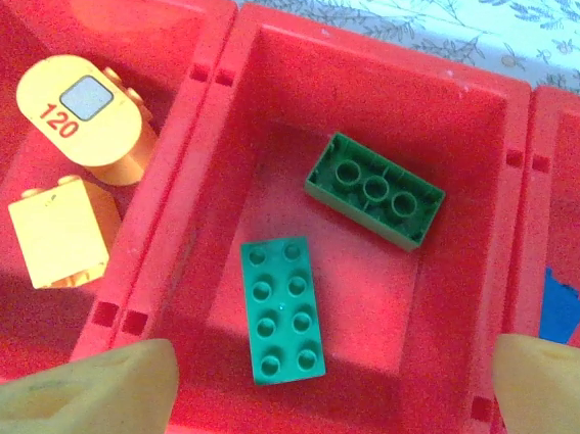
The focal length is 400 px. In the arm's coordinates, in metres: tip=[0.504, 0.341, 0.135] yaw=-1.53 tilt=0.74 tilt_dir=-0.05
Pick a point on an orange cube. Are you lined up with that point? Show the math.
Orange cube: pixel (61, 230)
Spot straight below the gripper: (315, 343)
Error right in the picture ≈ -0.109 m
Error up in the picture ≈ 0.047 m
Picture right, in the arm's axes = (cos(yaw), sin(yaw)) = (cos(-1.53), sin(-1.53)) = (0.041, -0.999)
Picture up, in the arm's axes = (-sin(yaw), cos(yaw)) = (0.999, 0.041)
Move = error right × picture right + error up × picture up = -0.109 × (0.041, -0.999) + 0.047 × (0.999, 0.041) = (0.042, 0.111) m
Goal = tip + move = (0.504, 0.341) + (0.042, 0.111) = (0.546, 0.452) m
Length of the move = √(0.042² + 0.111²) = 0.119 m
Lined up (within 0.02 m)? 0.119 ≥ 0.02, so no
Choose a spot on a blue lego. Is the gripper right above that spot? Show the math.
Blue lego: pixel (560, 305)
Spot straight below the gripper: (315, 343)
Error right in the picture ≈ 0.111 m
Error up in the picture ≈ 0.014 m
Picture right, in the arm's axes = (cos(yaw), sin(yaw)) = (cos(-1.53), sin(-1.53)) = (0.041, -0.999)
Picture up, in the arm's axes = (-sin(yaw), cos(yaw)) = (0.999, 0.041)
Move = error right × picture right + error up × picture up = 0.111 × (0.041, -0.999) + 0.014 × (0.999, 0.041) = (0.019, -0.110) m
Goal = tip + move = (0.504, 0.341) + (0.019, -0.110) = (0.523, 0.231) m
Length of the move = √(0.019² + (-0.110)²) = 0.112 m
Lined up (within 0.02 m)? 0.112 ≥ 0.02, so no
